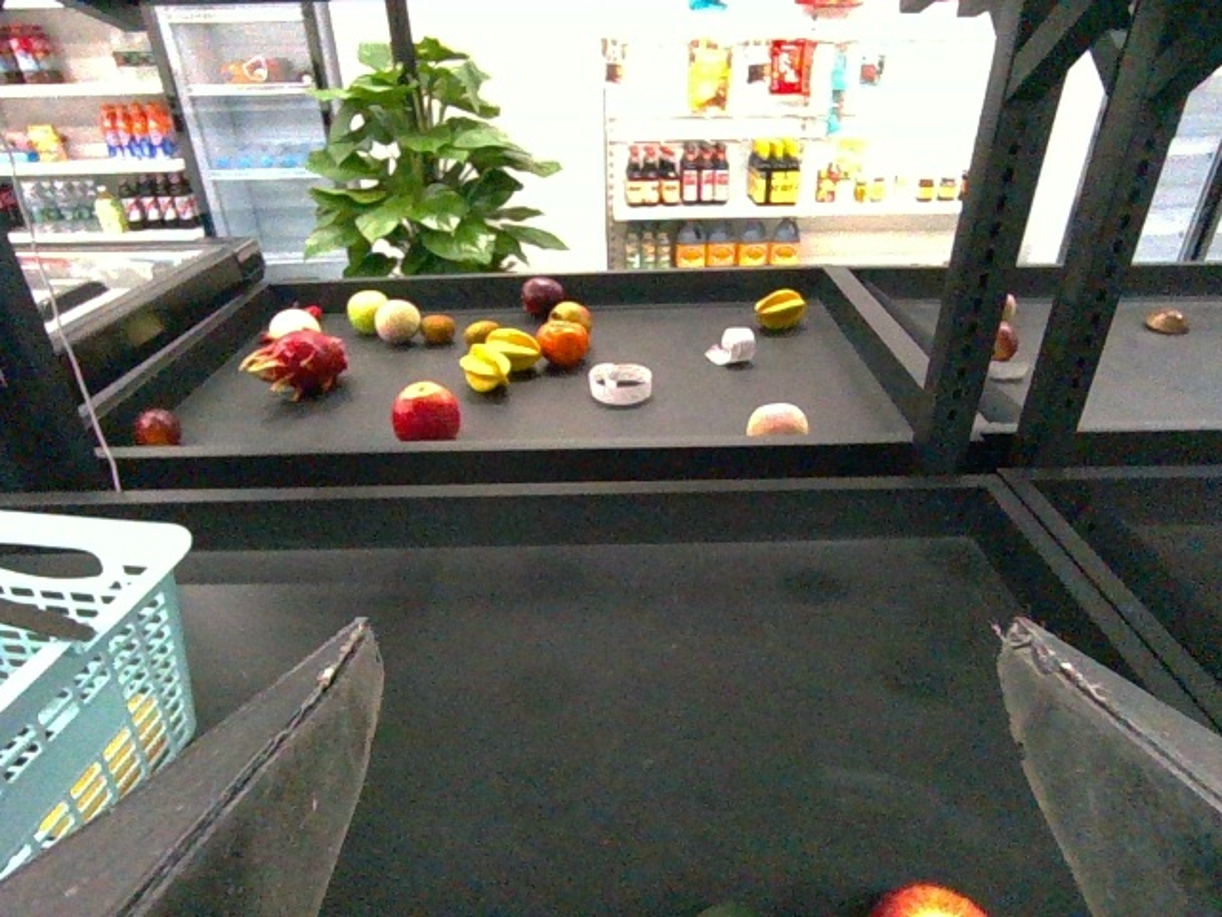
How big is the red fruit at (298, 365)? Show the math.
True size ≈ 13.7 cm
Opposite edges: (259, 375), (344, 354)
Size in the image = √((344 - 259)² + (375 - 354)²) = 88 px
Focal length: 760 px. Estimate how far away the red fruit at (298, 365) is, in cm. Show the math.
Distance = focal length · true size / size in the image = 760 · 13.7 / 88 = 118.3 cm
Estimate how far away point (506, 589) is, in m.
0.803
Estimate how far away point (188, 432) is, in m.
1.121
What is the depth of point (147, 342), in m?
1.222
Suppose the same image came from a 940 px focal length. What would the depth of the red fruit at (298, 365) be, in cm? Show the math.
Distance = focal length · true size / size in the image = 940 · 13.7 / 88 = 146.3 cm
